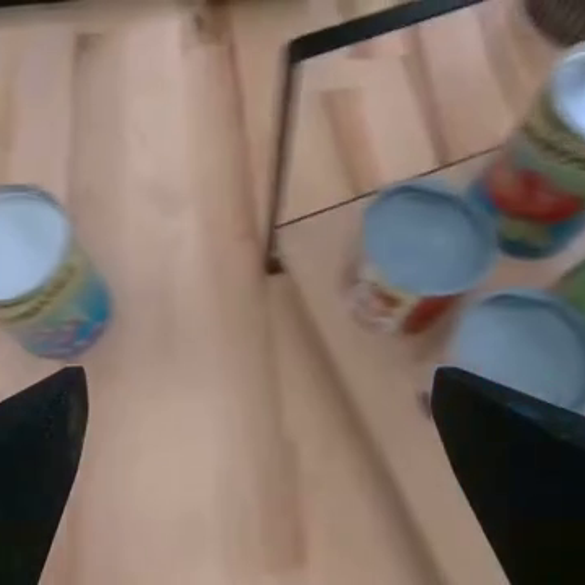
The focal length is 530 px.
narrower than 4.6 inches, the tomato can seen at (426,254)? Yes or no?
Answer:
yes
